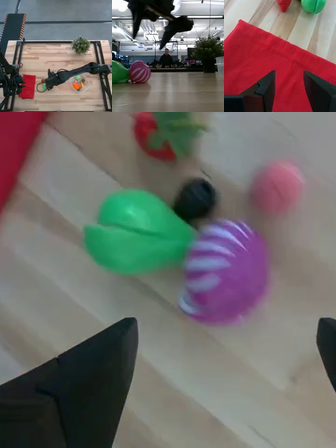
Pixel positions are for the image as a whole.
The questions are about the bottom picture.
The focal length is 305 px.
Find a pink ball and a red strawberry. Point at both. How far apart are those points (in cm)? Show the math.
Pink ball: at (276, 187), depth ≈ 15.5 cm
Red strawberry: at (162, 131), depth ≈ 16.5 cm
Offset in the image plane ≈ 6.9 cm
Depth offset = 16.5 - 15.5 = 1.0 cm
Straight-line distance = √(offset in the image plane² + depth offset²) = √(6.9² + 1.0²) = 7.0 cm
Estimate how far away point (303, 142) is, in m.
0.17
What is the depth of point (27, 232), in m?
0.23
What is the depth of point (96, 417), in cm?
7.3
